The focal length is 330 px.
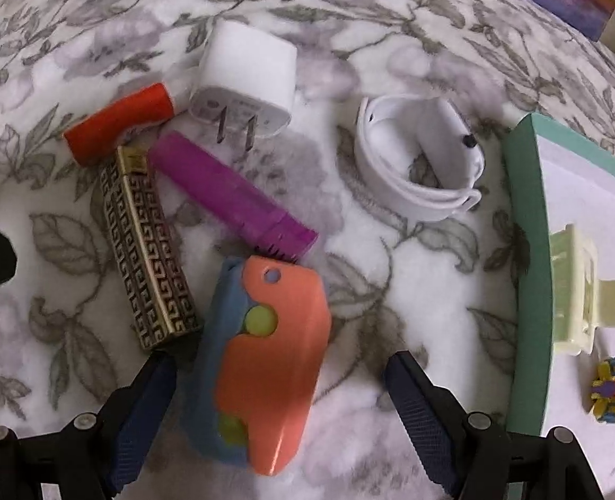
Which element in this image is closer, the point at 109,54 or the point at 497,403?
the point at 497,403

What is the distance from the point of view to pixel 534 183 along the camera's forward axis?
11.7 centimetres

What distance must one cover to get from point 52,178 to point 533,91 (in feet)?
1.00

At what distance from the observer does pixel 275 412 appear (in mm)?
91

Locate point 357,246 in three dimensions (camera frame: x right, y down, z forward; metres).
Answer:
(0.020, -0.001, 0.128)

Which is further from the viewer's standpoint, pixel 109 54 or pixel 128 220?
pixel 109 54

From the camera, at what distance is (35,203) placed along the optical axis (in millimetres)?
122

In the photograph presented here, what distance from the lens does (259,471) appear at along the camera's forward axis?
84 millimetres

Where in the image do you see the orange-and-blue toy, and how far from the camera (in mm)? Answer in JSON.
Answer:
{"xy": [264, 361], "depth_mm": 95}

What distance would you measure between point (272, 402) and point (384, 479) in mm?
62

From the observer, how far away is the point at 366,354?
4.60 inches

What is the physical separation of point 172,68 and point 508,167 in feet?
0.61

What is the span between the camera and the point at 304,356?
9.7 cm

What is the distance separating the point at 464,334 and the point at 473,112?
12.0cm

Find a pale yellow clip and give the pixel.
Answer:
[580,296]

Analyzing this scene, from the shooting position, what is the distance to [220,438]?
87 mm

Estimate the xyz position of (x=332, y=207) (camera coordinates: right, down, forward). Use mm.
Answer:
(10, -17, 132)

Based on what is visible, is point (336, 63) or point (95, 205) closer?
point (95, 205)

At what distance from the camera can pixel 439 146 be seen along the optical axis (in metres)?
0.13
